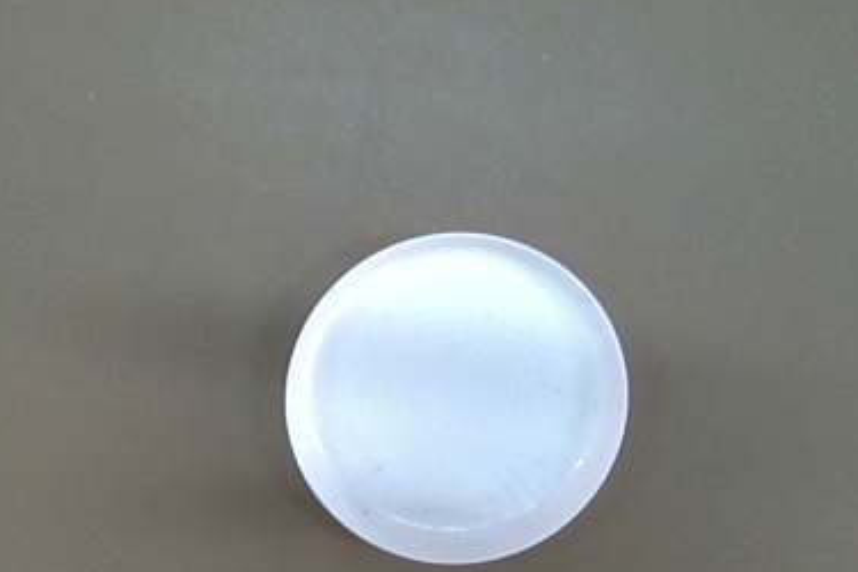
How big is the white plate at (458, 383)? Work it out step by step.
True size: about 18.5 cm
Opposite edges: (287, 399), (628, 399)
Size in the image = 628 - 287 = 341 px
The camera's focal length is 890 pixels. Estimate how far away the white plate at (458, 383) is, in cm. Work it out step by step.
Distance from the camera = focal length * true size / size in the image = 890 * 18.5 / 341 = 48.3 cm
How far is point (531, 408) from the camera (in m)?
0.491
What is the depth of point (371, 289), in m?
0.481
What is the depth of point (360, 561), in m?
0.528
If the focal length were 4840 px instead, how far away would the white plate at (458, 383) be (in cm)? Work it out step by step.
Distance from the camera = focal length * true size / size in the image = 4840 * 18.5 / 341 = 262.6 cm
